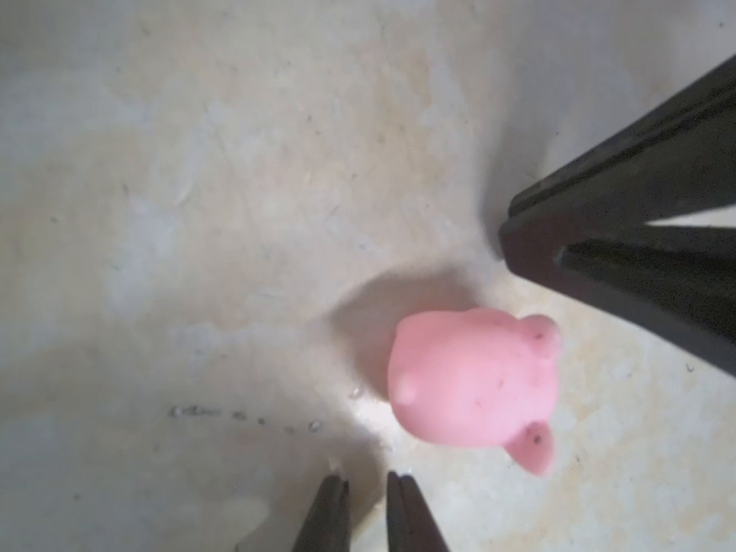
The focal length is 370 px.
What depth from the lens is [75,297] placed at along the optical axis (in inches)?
2.76

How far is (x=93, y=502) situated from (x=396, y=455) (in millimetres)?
69

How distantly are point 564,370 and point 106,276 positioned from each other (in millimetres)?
127

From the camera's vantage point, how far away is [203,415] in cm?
8.1

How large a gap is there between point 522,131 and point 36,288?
0.121 metres

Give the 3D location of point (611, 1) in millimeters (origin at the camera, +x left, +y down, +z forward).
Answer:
(-75, -79, 116)

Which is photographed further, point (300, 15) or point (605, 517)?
point (605, 517)

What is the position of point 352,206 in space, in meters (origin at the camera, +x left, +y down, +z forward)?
(0.004, -0.016, 0.090)

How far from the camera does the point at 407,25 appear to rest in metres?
0.092

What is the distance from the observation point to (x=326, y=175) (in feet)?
0.286

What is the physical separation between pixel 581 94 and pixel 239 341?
4.66 inches

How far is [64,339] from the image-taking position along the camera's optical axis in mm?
70

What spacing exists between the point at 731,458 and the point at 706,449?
0.019 metres

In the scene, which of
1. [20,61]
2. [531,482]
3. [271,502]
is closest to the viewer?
[20,61]

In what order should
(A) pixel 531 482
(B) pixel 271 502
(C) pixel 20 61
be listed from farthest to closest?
(A) pixel 531 482 → (B) pixel 271 502 → (C) pixel 20 61

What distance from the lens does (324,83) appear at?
8.5 centimetres

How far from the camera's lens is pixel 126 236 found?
0.073 meters

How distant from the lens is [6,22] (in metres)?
0.063

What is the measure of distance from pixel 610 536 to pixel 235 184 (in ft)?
0.539

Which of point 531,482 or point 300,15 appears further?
point 531,482

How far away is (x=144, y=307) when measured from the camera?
7.5cm

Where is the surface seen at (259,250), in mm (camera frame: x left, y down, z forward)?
(24, -5, 83)

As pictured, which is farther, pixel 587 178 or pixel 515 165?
pixel 515 165
